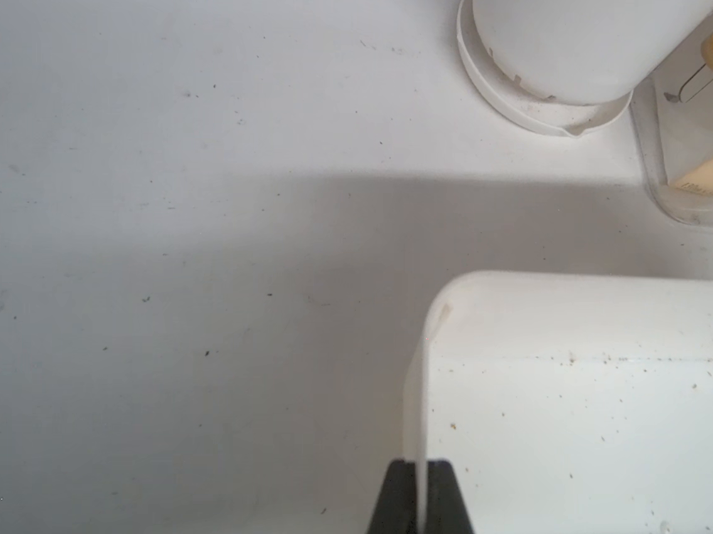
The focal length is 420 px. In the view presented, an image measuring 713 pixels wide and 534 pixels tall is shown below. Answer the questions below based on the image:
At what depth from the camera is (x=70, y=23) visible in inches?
8.89

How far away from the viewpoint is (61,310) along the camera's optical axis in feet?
0.605

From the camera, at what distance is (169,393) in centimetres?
17.8

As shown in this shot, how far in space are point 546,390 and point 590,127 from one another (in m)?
0.143

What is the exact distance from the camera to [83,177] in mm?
202

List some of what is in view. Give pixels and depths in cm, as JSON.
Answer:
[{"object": "box", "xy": [646, 458], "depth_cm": 17.6}]

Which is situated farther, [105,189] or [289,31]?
[289,31]

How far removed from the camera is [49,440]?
0.171 meters

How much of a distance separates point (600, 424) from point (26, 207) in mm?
259

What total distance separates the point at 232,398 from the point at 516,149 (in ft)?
0.611

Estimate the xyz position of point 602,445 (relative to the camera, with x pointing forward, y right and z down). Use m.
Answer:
(0.177, 0.110, 0.075)

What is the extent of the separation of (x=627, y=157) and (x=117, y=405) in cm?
28.7

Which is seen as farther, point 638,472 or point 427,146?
point 427,146

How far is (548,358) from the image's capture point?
18.6cm

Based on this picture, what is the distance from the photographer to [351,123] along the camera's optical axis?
224mm

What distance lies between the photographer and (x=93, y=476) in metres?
0.168

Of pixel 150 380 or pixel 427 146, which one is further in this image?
pixel 427 146

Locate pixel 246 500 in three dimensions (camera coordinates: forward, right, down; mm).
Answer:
(169, -38, 79)
